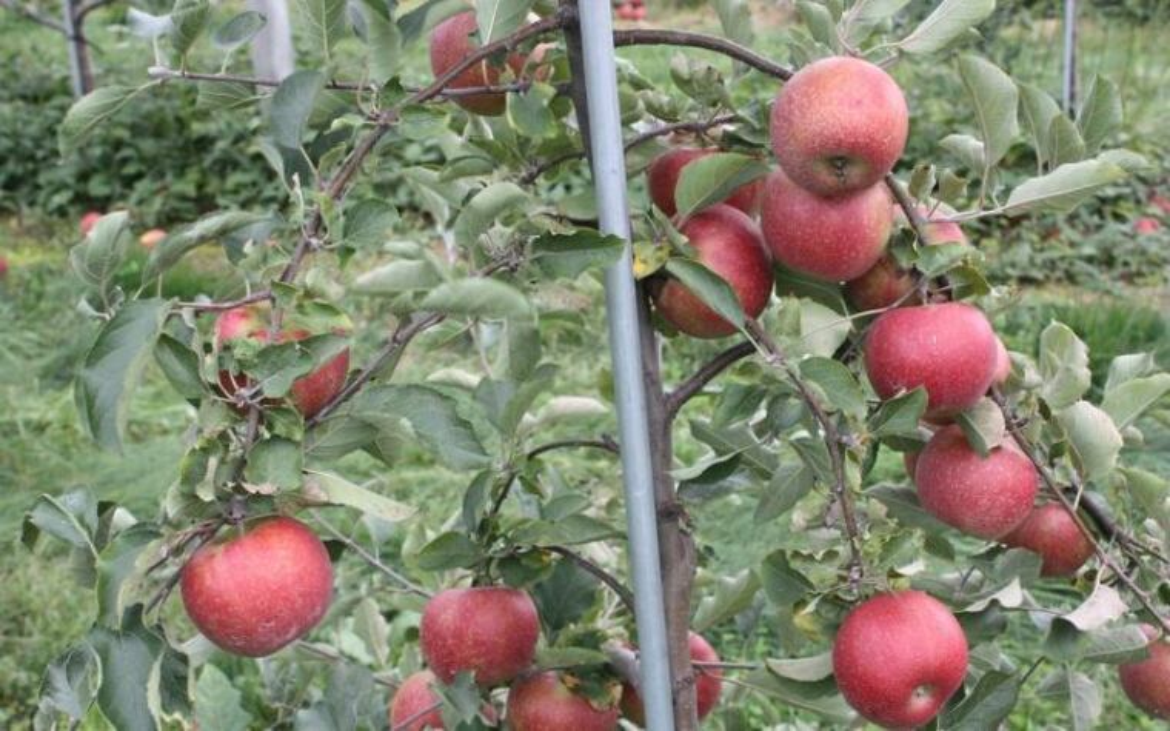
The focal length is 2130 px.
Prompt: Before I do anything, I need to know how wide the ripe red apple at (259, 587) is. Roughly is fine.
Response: It measures about 8 cm.

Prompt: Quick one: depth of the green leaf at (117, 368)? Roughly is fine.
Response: Approximately 107 cm.

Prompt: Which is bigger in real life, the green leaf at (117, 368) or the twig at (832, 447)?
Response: Going with the twig.

